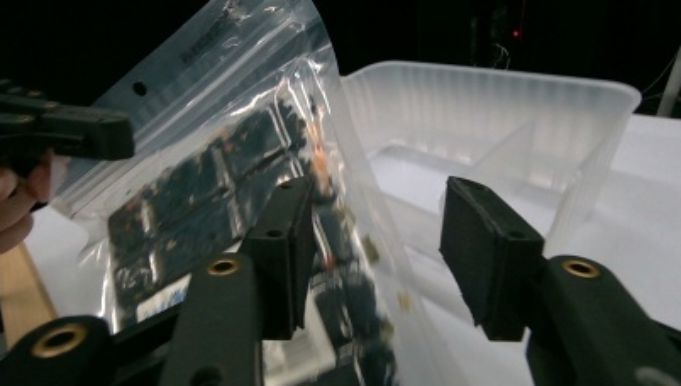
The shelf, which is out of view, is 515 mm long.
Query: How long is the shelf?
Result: The shelf is 515 mm long.
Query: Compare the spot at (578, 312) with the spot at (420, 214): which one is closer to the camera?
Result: spot at (578, 312)
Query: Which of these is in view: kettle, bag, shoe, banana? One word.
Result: Bag
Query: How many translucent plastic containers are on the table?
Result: Just one
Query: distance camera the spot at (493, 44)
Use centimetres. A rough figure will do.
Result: 179
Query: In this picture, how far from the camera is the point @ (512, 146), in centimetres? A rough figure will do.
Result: 28
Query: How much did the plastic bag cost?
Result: I can't tell the bag's price from the photo.
